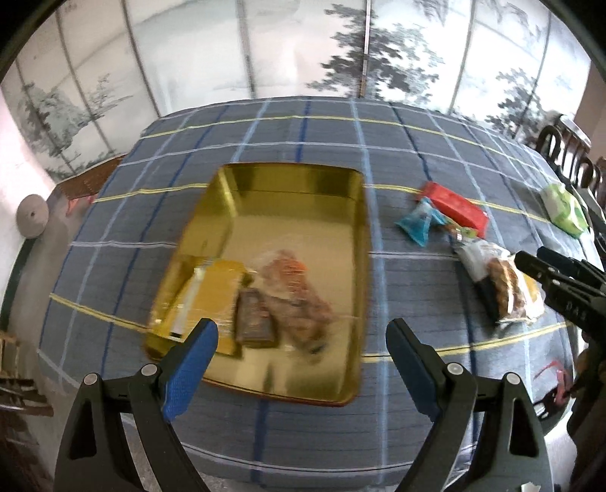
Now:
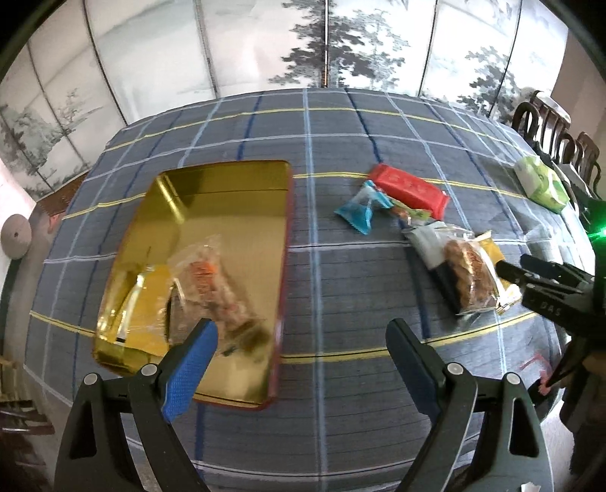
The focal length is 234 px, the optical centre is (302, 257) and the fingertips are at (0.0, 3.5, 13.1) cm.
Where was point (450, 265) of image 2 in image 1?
[492, 280]
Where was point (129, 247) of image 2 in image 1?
[187, 237]
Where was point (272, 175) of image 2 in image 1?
[341, 182]
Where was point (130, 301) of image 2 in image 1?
[187, 294]
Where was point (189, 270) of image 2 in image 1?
[273, 267]
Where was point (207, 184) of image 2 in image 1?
[272, 183]
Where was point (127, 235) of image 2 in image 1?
[185, 225]
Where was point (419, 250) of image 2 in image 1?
[466, 265]
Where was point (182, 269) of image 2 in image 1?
[261, 265]
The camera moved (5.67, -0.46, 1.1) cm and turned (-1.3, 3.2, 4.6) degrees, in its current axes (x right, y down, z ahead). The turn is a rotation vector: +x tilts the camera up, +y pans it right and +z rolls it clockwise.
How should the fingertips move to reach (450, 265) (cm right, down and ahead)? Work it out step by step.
In image 1: (492, 280)
Lens distortion: too large to triangulate
Estimated depth: about 19.9 cm
Right of the camera: about 14.8 cm
Down from the camera: about 0.8 cm
From the fingertips = (right, down, depth) - fingertips = (14.8, 0.8, 19.9) - (0.0, 3.5, 13.1) = (14.8, -2.7, 6.8) cm
Between the fingers? no
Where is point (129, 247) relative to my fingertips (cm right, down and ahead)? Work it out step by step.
In image 1: (187, 237)
Lens distortion: too large to triangulate
Estimated depth: about 20.2 cm
Right of the camera: about -18.6 cm
Down from the camera: about -1.1 cm
From the fingertips = (right, down, depth) - fingertips = (-18.6, -1.1, 20.2) - (0.0, 3.5, 13.1) = (-18.6, -4.6, 7.1) cm
Between the fingers? no
